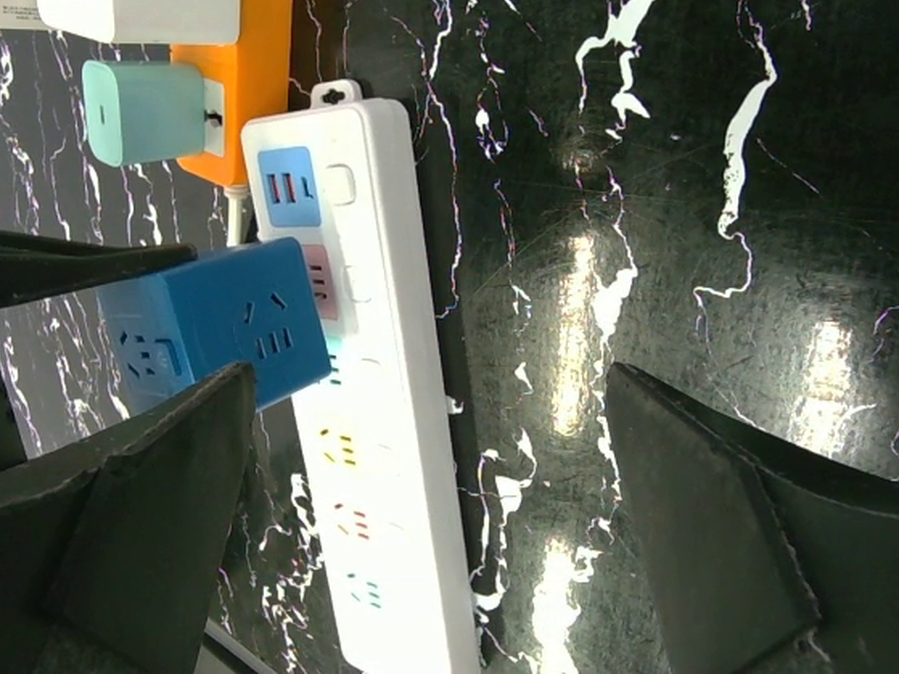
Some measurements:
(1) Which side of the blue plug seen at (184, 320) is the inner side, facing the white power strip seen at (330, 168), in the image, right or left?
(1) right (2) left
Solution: 1
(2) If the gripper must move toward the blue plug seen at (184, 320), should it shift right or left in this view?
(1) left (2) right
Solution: 1
